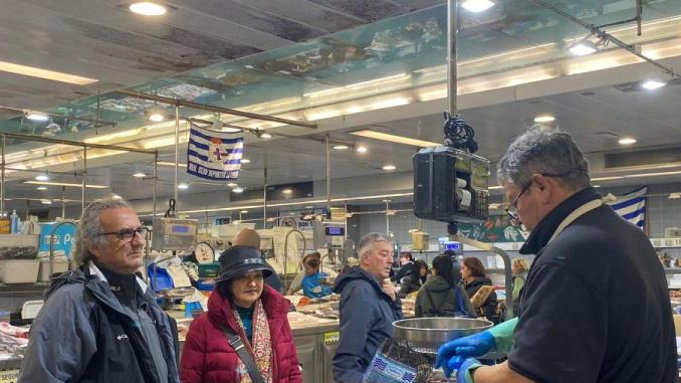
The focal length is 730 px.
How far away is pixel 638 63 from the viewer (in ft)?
26.5

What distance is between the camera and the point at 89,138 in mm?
14065

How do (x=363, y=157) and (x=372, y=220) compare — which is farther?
(x=372, y=220)

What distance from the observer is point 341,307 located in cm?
406

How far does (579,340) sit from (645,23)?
22.8ft

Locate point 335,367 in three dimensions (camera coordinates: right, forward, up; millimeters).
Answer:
(-23, 3827, -916)

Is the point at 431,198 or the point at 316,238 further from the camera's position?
the point at 316,238

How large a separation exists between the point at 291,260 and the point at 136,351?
9367 millimetres

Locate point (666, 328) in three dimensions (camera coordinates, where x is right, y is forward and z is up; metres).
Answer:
(0.88, 1.97, -0.37)

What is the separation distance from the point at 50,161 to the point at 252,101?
660 cm

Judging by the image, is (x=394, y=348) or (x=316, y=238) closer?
(x=394, y=348)

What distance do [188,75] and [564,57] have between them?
4.62 m

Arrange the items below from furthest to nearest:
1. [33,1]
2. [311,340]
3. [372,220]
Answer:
1. [372,220]
2. [311,340]
3. [33,1]

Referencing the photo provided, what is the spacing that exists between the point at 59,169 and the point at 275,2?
12.8 metres

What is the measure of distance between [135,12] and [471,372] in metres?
4.28

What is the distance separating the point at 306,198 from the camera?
61.9 ft

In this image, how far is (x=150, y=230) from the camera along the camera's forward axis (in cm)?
823

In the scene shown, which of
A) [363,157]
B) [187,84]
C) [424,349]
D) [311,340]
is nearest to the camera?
[424,349]

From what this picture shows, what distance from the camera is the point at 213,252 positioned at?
10864 mm

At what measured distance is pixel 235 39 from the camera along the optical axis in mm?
5942

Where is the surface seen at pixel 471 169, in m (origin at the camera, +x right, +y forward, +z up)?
(0.45, 2.49, 0.07)

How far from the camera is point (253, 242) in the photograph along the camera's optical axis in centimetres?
738

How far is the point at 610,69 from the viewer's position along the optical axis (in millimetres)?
8367
